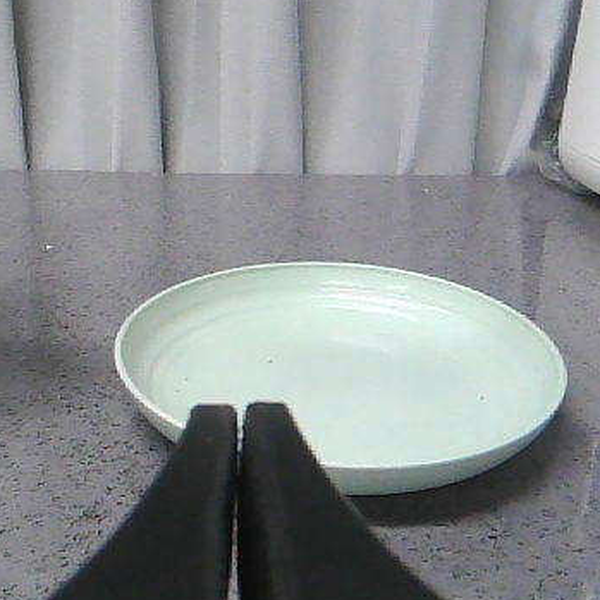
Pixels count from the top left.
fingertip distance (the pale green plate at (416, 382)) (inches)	12
